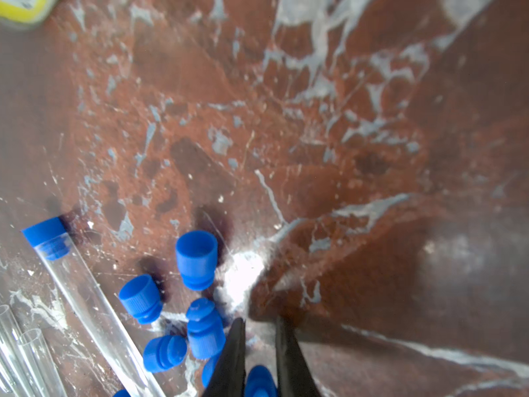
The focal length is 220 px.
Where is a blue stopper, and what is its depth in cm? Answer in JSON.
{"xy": [197, 244], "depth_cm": 8.5}
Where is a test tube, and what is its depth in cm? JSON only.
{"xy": [47, 236], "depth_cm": 12.0}
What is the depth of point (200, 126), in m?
0.079
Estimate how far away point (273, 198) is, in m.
0.078
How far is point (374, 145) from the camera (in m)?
0.062
